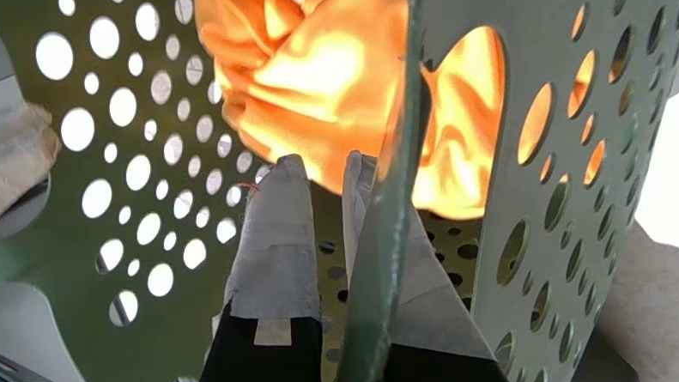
**For this image, determine the depth of point (x=84, y=88). In inches, please.**
Its depth is about 8.1 inches.

**What margin of depth does point (x=676, y=169) have over point (x=91, y=199) (inches)?**
Just about 11.8 inches.

**depth check: point (x=75, y=35) vs point (x=674, y=227), which is farther**
I think point (x=674, y=227).

